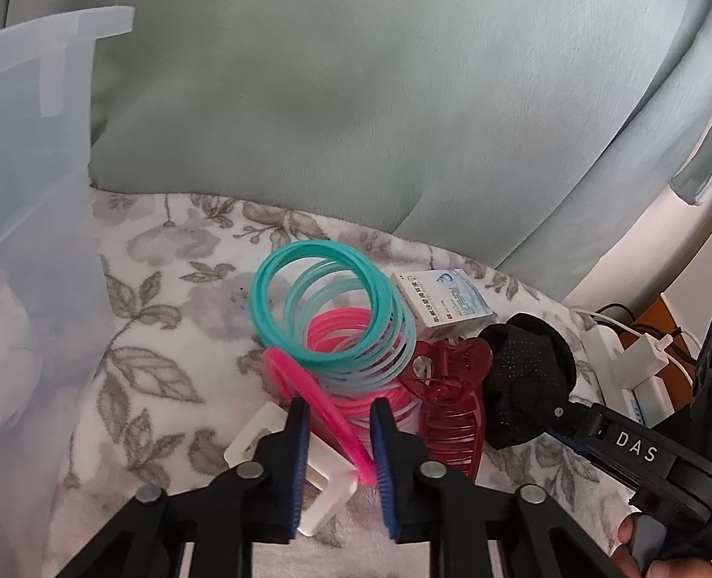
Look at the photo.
[request] What's the camera's distance to the spot at pixel (68,231)? (Unit: m)
[reply] 0.089 m.
[request] How far from the camera would you say the spot at pixel (231,349) is? (Unit: m)
[reply] Maybe 0.171 m.
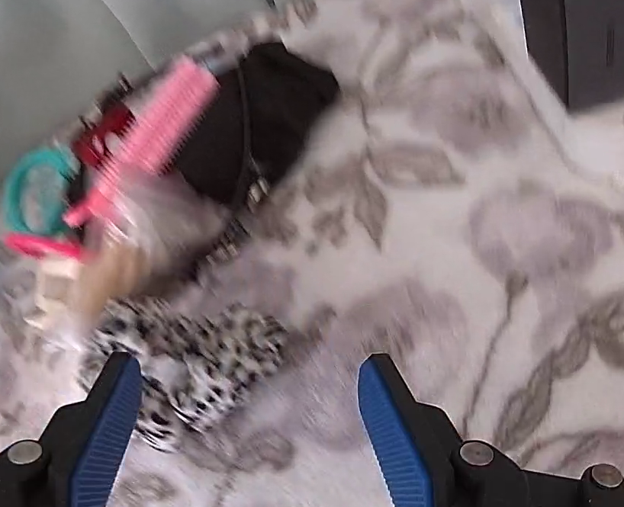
[request] What's the camera's distance to the spot at pixel (213,200)? (Unit: m)
[reply] 0.245 m.
[request] How far from the camera would you say the spot at pixel (352,142) is? (Unit: m)
[reply] Maybe 0.240 m.
